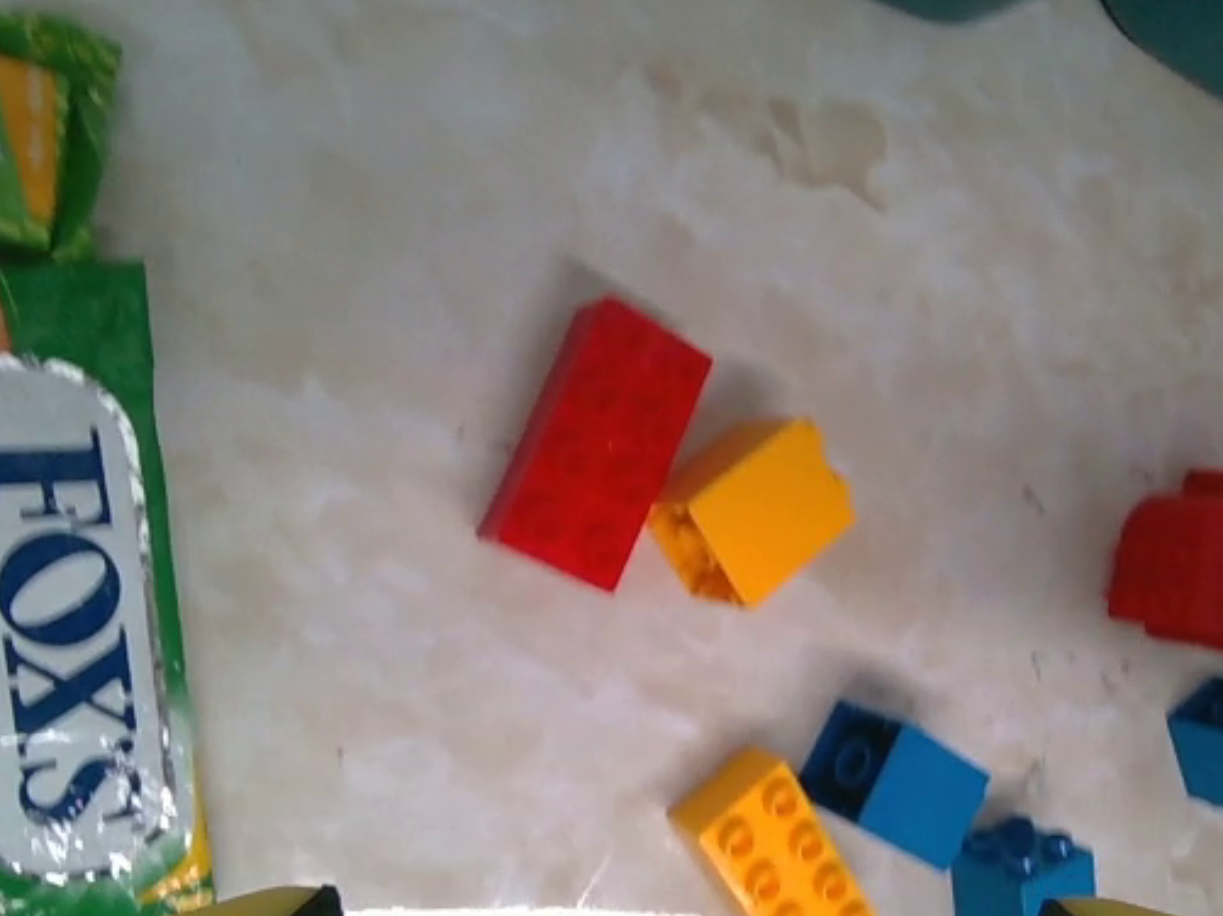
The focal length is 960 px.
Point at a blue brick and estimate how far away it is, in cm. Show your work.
Pixel: (875, 771)
Edges: (817, 740), (970, 821)
Size in the image = sqrt((970 - 817)^2 + (821 - 740)^2) = 173 px
Real size: about 4.9 cm
Depth = focal length * real size / size in the image = 960 * 4.9 / 173 = 27.2 cm
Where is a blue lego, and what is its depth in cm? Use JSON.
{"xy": [1017, 868], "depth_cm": 29.3}
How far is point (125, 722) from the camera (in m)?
0.183
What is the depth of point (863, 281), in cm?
27.6
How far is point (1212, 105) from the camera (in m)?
0.335
